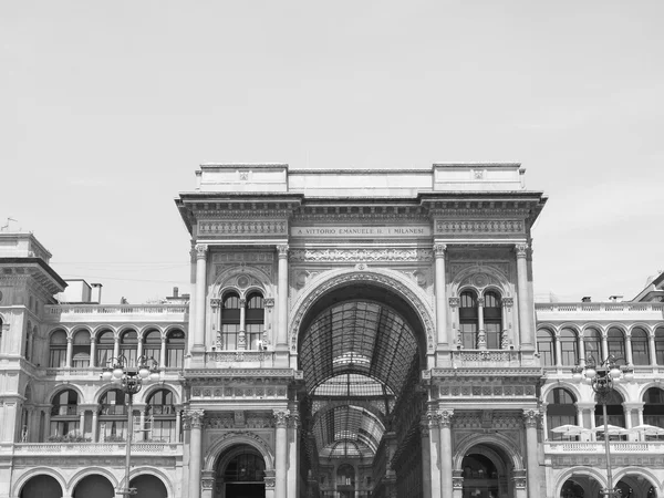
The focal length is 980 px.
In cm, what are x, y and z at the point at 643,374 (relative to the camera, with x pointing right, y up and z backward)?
(2468, -995, -7769)

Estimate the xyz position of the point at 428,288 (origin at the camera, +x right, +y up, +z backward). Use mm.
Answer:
(6598, -2677, -66812)

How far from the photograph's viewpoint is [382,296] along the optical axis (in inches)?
2798

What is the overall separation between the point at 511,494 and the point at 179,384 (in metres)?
27.8

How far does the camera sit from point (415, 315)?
6925 centimetres

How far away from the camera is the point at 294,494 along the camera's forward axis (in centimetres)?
6300

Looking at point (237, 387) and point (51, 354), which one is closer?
point (237, 387)

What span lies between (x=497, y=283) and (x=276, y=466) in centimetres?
1928

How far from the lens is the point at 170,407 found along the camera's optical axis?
257 feet

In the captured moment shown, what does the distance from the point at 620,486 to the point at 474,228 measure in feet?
84.2

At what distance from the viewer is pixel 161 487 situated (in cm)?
7056

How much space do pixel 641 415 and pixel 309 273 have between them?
30.3 metres

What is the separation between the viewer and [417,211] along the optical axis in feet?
222

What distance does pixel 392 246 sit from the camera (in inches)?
2655

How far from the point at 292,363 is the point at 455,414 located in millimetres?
11122

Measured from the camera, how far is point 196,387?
63.7 m

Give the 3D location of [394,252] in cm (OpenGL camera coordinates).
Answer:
(430, -27, -6744)

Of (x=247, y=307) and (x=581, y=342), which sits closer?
(x=247, y=307)

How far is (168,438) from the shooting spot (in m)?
77.5

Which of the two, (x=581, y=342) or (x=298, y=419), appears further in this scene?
(x=581, y=342)

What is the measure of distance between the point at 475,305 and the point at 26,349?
3368 centimetres
